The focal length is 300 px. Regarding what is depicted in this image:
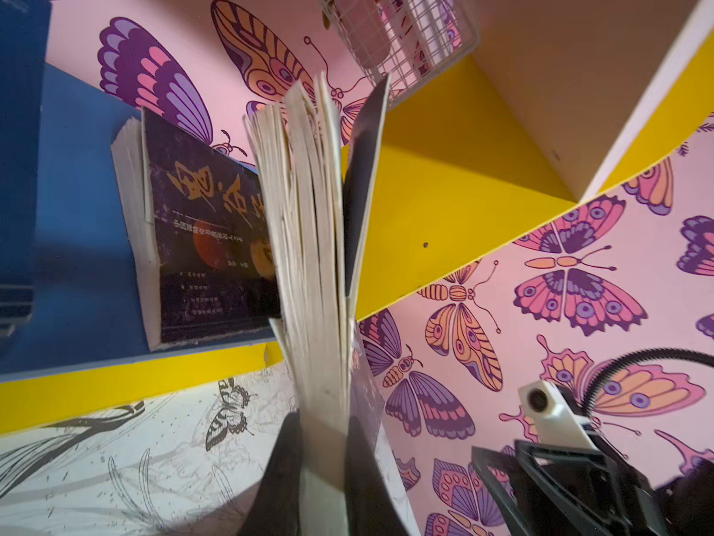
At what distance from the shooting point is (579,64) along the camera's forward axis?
0.164 m

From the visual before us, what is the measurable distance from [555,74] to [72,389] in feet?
1.323

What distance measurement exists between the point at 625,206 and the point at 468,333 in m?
0.322

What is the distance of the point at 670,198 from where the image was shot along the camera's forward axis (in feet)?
1.756

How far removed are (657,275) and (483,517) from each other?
0.477 m

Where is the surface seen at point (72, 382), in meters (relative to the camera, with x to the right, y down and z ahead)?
(-0.234, 0.088, 0.222)

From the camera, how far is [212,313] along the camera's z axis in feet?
0.622

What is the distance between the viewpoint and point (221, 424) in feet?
1.080

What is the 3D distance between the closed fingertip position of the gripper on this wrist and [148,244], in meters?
0.150

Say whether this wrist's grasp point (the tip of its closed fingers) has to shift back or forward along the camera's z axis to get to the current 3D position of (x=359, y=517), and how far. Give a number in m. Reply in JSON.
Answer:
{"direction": "back", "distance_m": 0.035}

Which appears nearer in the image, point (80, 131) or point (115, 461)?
point (80, 131)

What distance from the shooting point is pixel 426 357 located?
665 mm

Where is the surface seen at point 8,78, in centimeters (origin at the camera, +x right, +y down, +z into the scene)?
(-13.6, -6.9, 9.9)

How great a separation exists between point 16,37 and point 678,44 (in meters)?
0.242

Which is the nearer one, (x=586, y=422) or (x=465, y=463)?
(x=586, y=422)

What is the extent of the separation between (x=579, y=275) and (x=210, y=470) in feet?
2.055

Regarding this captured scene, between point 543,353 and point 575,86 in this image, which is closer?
point 575,86

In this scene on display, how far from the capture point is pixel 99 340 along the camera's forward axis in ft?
0.468

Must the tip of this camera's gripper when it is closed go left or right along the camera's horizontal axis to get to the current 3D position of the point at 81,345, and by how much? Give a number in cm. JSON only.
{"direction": "left", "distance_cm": 12.5}

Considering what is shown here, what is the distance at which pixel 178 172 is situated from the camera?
196mm

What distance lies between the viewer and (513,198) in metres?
0.305

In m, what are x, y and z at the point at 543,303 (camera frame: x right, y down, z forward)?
(0.330, 0.059, 0.589)

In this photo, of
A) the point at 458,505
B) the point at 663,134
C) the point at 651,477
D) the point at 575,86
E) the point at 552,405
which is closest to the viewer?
the point at 575,86

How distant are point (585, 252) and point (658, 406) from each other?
0.761ft

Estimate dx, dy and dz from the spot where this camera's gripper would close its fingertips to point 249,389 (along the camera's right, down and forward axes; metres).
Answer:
(-0.130, 0.100, 0.289)

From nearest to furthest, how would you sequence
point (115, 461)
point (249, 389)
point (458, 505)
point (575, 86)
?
point (575, 86)
point (115, 461)
point (249, 389)
point (458, 505)

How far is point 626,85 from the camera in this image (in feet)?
0.465
